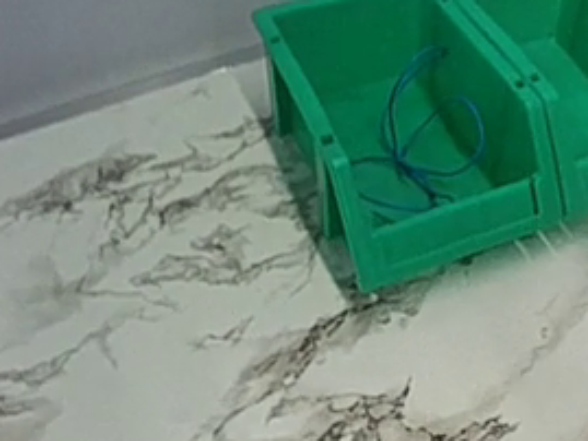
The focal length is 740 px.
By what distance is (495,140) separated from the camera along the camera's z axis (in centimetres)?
41.6

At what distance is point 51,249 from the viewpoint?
16.82 inches

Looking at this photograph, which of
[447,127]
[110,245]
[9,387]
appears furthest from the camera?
[447,127]

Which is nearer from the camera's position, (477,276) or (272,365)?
(272,365)

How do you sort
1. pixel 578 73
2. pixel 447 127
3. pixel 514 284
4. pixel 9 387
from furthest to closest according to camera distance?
pixel 578 73 > pixel 447 127 > pixel 514 284 > pixel 9 387

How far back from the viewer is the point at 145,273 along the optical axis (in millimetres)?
414

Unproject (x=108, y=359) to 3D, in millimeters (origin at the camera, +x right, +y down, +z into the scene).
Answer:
(-97, 74, 377)

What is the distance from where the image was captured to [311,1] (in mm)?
441

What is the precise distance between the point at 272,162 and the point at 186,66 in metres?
0.13

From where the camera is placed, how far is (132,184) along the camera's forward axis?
460 mm

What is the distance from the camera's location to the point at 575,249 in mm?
406

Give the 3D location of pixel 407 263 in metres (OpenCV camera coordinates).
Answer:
(0.057, 0.022, 0.370)

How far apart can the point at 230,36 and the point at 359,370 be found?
0.29 meters

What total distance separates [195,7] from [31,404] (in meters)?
0.31

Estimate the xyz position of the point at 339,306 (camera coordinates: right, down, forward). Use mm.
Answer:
(25, 46, 394)

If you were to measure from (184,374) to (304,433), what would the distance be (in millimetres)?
70

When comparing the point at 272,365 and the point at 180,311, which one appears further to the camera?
the point at 180,311

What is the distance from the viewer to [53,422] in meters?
0.35

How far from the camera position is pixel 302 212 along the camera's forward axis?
1.432 ft

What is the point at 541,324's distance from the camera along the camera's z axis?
1.240ft

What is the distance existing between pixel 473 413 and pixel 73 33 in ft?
1.19

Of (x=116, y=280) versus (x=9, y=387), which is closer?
(x=9, y=387)

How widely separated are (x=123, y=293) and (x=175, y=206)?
0.07 meters
